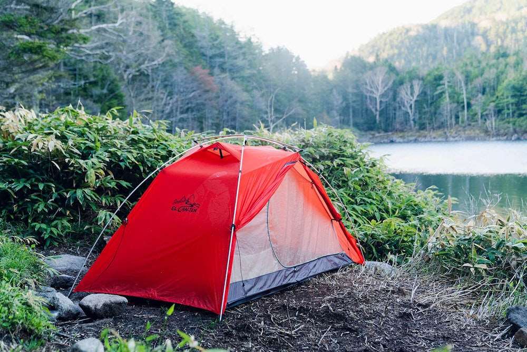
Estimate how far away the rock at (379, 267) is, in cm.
420.3
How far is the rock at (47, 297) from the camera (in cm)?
299.8
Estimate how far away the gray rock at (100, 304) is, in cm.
283.8
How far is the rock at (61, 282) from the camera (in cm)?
351.2
